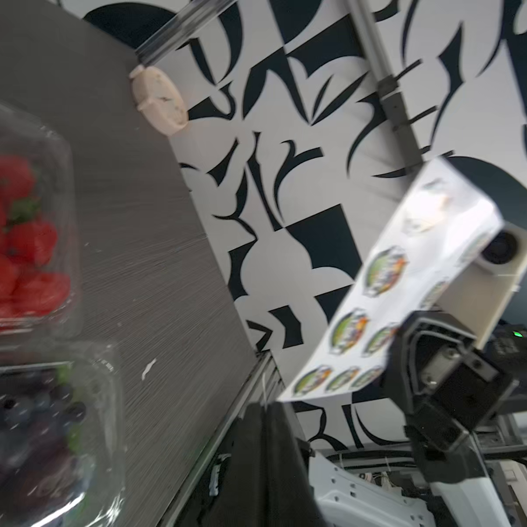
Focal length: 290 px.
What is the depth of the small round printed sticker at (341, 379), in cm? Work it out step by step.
True size ~ 2.1 cm
Opposite edges: (325, 390), (359, 368)
Size in the image = sqrt((359 - 325)**2 + (390 - 368)**2) = 40 px
Depth = focal length * true size / size in the image = 290 * 2.1 / 40 = 15.2 cm
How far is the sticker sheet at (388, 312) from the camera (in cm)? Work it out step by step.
True size ~ 11.3 cm
Opposite edges: (337, 394), (470, 183)
Size in the image = sqrt((470 - 337)**2 + (394 - 183)**2) = 249 px
Depth = focal length * true size / size in the image = 290 * 11.3 / 249 = 13.2 cm
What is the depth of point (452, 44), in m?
0.514
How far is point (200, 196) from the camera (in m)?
0.740
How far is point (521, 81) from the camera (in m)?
0.491
